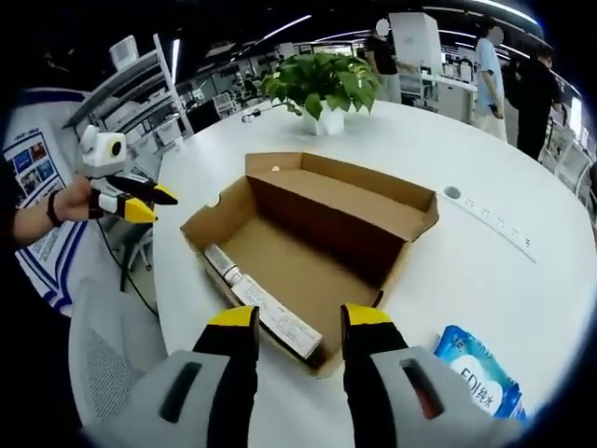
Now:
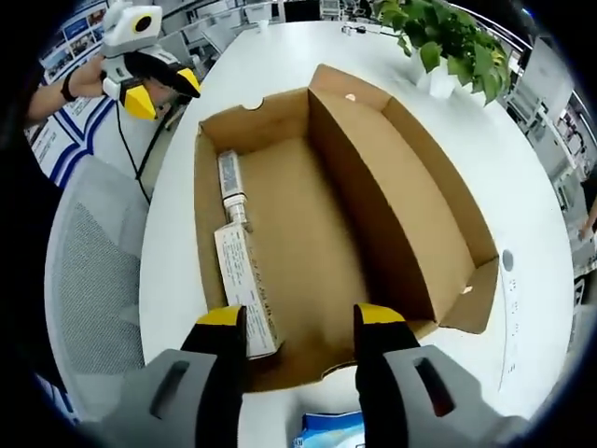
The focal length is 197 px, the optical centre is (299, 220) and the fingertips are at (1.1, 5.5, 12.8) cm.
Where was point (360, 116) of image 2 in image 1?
[291, 176]
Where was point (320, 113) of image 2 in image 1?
[263, 187]
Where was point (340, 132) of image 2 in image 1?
[285, 191]
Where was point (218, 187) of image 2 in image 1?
[215, 270]
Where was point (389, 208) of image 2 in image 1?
[342, 213]
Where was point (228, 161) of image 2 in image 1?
[213, 251]
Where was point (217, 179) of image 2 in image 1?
[211, 266]
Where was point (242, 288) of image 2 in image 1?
[270, 309]
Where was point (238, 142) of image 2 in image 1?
[213, 236]
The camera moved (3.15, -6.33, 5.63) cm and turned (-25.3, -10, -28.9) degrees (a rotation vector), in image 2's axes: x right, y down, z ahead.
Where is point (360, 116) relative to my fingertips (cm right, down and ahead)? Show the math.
Same point in image 1: (291, 176)
Lens distortion: too large to triangulate
Depth by eye ≈ 21.9 cm
Right of the camera ≈ 7.9 cm
Down from the camera ≈ -13.4 cm
Offset = (right, down, depth) - fingertips = (7.9, -13.4, 21.9) - (1.1, 5.5, 12.8) = (6.8, -18.9, 9.1) cm
If I closed now, would that point be between the fingertips? no
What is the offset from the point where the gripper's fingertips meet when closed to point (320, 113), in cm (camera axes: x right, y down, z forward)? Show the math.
Same point in image 1: (263, 187)
Lens distortion: too large to triangulate
Depth by eye ≈ 21.0 cm
Right of the camera ≈ 2.5 cm
Down from the camera ≈ -12.8 cm
Offset = (right, down, depth) - fingertips = (2.5, -12.8, 21.0) - (1.1, 5.5, 12.8) = (1.4, -18.3, 8.2) cm
If I closed now, would that point be between the fingertips? no
